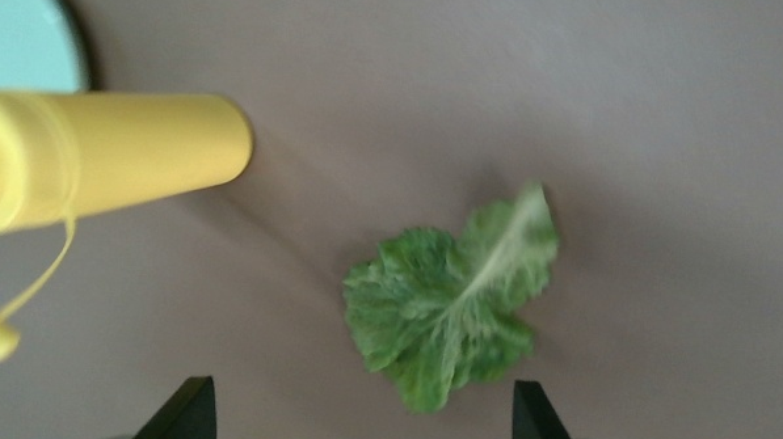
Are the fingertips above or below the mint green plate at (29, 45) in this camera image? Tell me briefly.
In the camera image, the fingertips are below the mint green plate at (29, 45).

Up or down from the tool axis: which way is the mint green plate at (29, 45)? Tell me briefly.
The gripper should go up.

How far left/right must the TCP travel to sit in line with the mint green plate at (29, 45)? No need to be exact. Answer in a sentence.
I need to move sideways to line up with the mint green plate at (29, 45), and the move is 27 centimetres left.

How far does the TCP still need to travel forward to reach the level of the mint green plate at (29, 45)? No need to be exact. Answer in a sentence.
The fingertips would draw even with the mint green plate at (29, 45) after a forward move of 25 centimetres.

